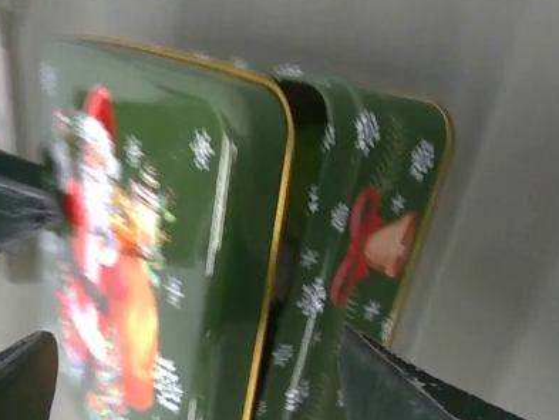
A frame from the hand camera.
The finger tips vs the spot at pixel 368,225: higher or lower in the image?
In the image, the finger tips appear lower than the spot at pixel 368,225.
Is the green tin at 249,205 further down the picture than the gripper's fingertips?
No.
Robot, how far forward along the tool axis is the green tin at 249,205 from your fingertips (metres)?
Estimated 0.020 m.
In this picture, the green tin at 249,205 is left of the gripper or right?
The green tin at 249,205? right.
